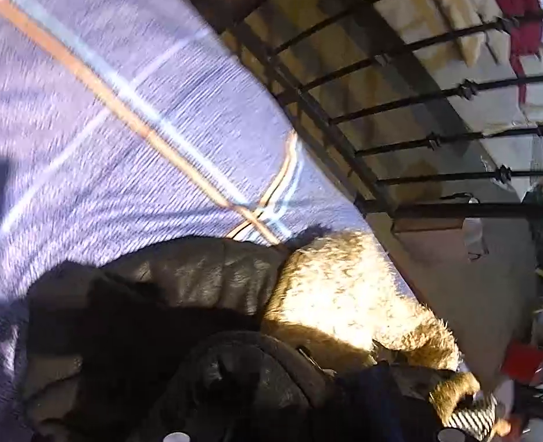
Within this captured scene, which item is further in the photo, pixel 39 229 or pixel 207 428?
pixel 39 229

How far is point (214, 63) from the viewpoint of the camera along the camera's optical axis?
32.6 cm

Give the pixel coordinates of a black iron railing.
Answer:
[461,92]

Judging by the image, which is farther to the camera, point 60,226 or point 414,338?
point 414,338

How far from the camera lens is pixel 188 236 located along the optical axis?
30.7cm

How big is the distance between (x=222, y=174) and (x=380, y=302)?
7.75 inches

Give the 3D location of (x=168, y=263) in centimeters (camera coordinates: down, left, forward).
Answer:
(2.9, 7.4, 24.8)

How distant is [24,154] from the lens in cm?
22.9

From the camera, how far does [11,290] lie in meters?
0.216

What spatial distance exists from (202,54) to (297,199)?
0.595ft

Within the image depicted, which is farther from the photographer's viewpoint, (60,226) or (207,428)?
(60,226)

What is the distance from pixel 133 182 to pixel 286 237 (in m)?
0.166

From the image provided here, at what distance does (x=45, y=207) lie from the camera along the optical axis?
0.786 ft

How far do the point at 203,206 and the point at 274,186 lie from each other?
0.082 m

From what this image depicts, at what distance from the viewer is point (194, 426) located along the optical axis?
83 mm

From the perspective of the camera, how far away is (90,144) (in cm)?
26.2

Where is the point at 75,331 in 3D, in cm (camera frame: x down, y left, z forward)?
(6.9, 13.6, 21.0)

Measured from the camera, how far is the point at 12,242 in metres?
0.222
